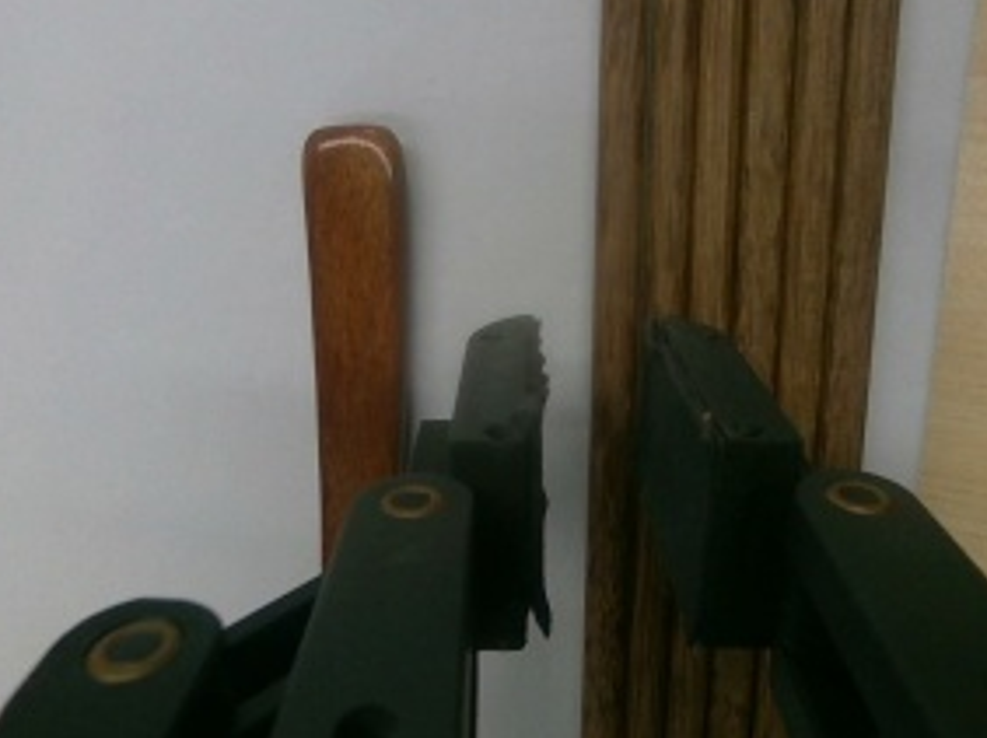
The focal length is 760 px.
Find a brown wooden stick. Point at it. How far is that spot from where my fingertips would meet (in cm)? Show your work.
Where the fingertips would meet: pixel (584, 371), depth ≈ 11.2 cm
Brown wooden stick: pixel (351, 155), depth ≈ 11.6 cm
Ahead = object depth - fingertip depth = 11.6 - 11.2 = 0.4 cm
Right of the fingertips ≈ -3.5 cm
Down from the fingertips ≈ -3.3 cm
Total distance = √(ahead² + right² + down²) = √(0.4² + (-3.5)² + (-3.3)²) = 4.8 cm
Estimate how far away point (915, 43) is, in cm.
11.5
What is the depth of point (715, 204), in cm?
11.2
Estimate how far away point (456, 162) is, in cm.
12.3
